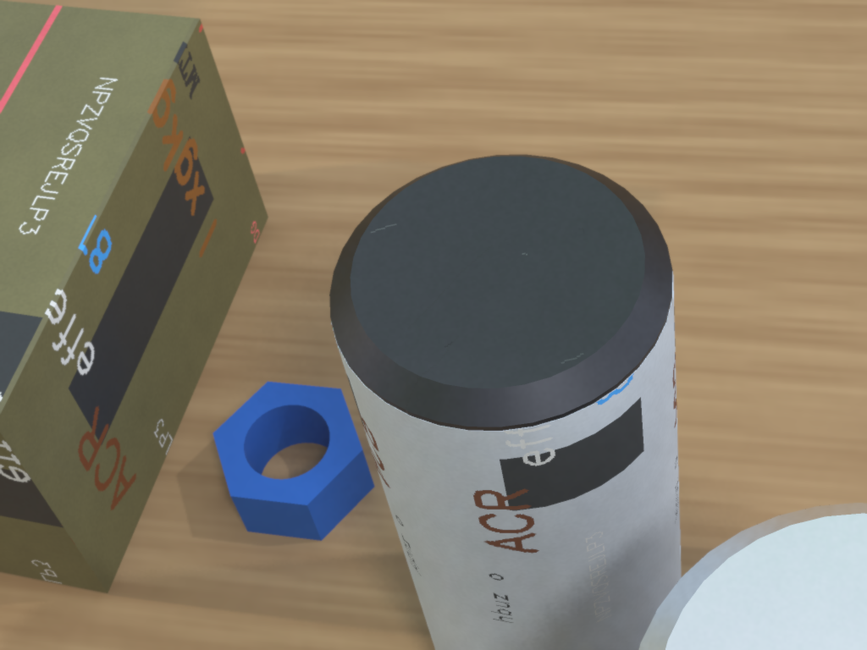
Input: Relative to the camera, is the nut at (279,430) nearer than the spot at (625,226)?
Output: no
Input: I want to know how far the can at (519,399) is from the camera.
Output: 22.4 cm
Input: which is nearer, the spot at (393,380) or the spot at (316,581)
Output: the spot at (393,380)
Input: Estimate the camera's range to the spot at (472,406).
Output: 22.5 cm
